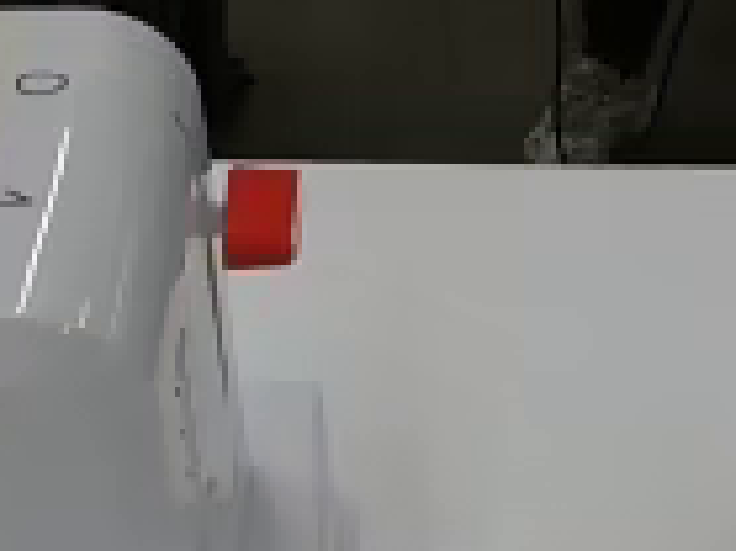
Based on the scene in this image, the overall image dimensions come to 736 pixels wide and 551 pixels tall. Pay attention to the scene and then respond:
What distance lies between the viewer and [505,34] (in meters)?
2.442

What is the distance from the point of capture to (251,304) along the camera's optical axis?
703mm

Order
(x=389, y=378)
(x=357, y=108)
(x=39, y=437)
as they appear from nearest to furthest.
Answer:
(x=39, y=437) → (x=389, y=378) → (x=357, y=108)

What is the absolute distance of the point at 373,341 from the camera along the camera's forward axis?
68.4 centimetres

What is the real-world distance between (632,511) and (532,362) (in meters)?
0.088

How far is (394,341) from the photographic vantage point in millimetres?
684

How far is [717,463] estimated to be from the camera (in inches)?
24.68

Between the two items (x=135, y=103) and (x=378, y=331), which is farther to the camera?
(x=378, y=331)

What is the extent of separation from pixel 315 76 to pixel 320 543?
6.166 ft

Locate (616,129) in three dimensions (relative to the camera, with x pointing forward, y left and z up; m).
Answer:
(2.123, -0.314, 0.184)

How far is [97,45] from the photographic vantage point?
429 millimetres

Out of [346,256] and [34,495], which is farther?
[346,256]

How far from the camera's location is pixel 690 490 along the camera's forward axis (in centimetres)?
61.7

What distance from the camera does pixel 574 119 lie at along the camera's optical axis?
211.1 cm

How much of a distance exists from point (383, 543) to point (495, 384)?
98mm

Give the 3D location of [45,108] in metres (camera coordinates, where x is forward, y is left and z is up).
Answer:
(0.403, 0.081, 0.042)

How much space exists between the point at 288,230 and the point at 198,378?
0.046 meters

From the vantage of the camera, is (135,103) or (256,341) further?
(256,341)

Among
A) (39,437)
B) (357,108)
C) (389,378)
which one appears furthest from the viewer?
(357,108)

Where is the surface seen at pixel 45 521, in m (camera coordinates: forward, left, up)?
(0.360, 0.074, -0.056)

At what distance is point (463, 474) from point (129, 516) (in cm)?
27.6

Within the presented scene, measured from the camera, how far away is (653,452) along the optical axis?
632 millimetres

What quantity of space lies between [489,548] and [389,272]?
0.544ft
